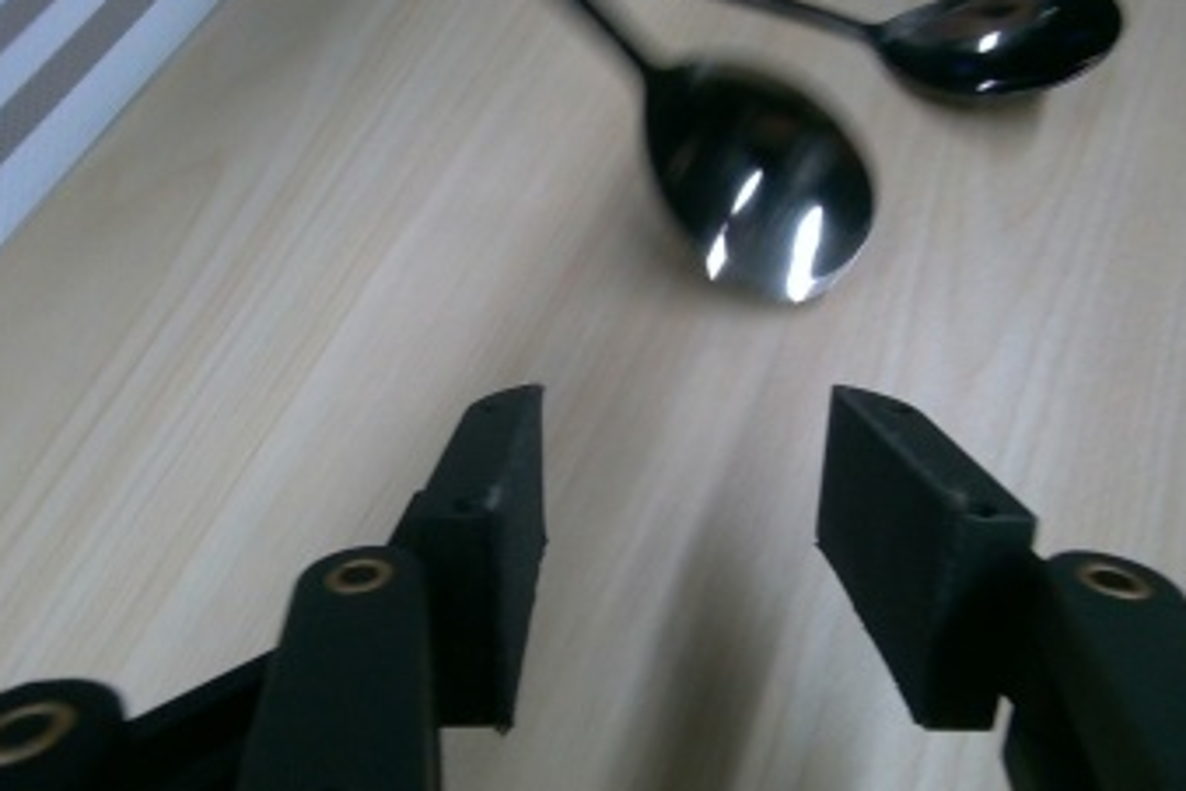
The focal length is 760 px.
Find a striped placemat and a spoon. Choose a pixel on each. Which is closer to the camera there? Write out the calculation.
Striped placemat: at (19, 54), depth ≈ 18.1 cm
Spoon: at (757, 159), depth ≈ 14.1 cm
Comparison: 14.1 < 18.1
Closer to the camera: spoon
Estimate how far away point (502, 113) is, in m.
0.176
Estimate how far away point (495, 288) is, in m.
0.157
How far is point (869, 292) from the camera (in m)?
0.158
